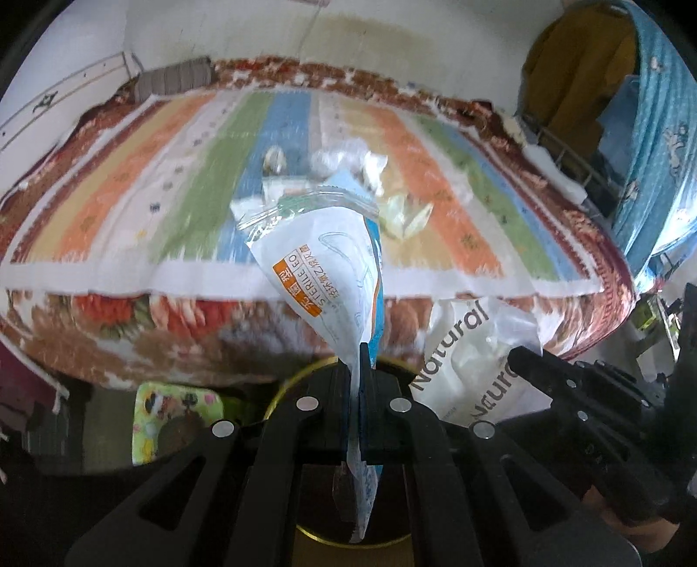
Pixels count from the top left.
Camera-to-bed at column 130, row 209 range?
304 mm.
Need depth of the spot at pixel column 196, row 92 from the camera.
690 mm.
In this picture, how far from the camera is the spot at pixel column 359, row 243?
129 mm.
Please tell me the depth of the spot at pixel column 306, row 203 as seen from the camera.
125 mm.
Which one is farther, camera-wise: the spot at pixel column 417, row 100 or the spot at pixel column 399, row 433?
The spot at pixel column 417, row 100.
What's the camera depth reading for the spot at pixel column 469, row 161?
695 mm.
